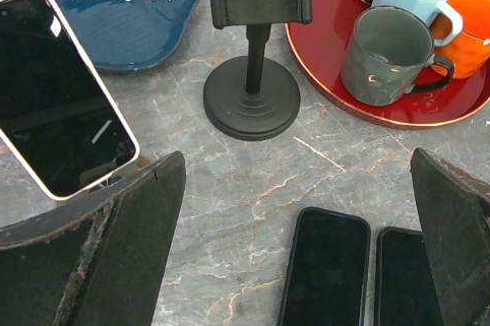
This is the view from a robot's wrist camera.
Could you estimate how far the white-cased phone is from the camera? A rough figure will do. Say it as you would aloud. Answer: Twenty-eight centimetres.
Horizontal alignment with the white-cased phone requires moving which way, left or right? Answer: Left.
